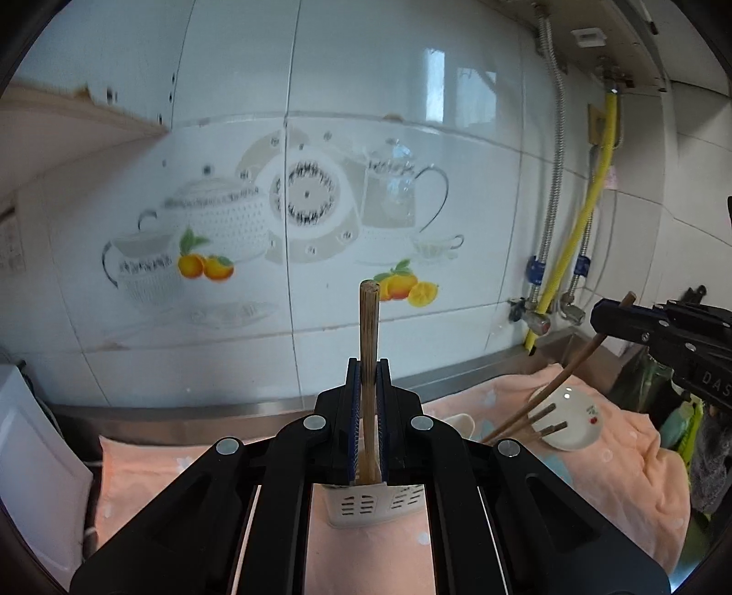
more distant of the surface at <586, 334> / the surface at <280, 108> = the surface at <586, 334>
the surface at <449, 353> z distance from camera = 448 millimetres
measured distance the surface at <280, 108> to the surface at <478, 93> = 251 millimetres
the surface at <539, 376> camera range = 510 millimetres
